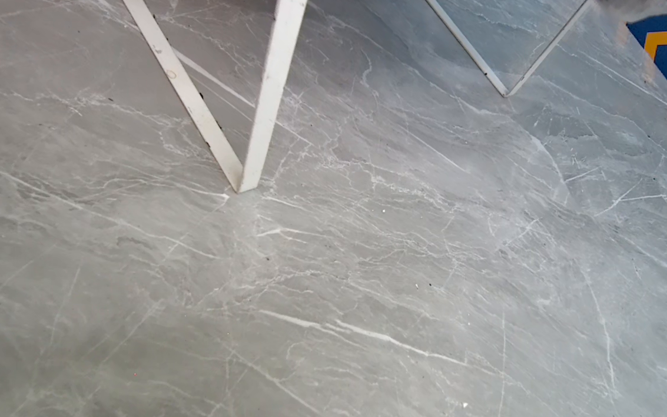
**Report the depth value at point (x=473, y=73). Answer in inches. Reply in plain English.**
The estimated depth of point (x=473, y=73) from the camera is 15.2 inches.

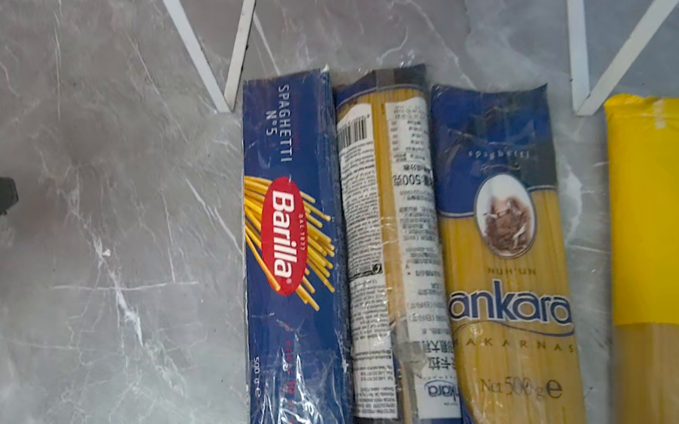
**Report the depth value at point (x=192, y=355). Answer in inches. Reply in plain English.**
The estimated depth of point (x=192, y=355) from the camera is 12.1 inches.

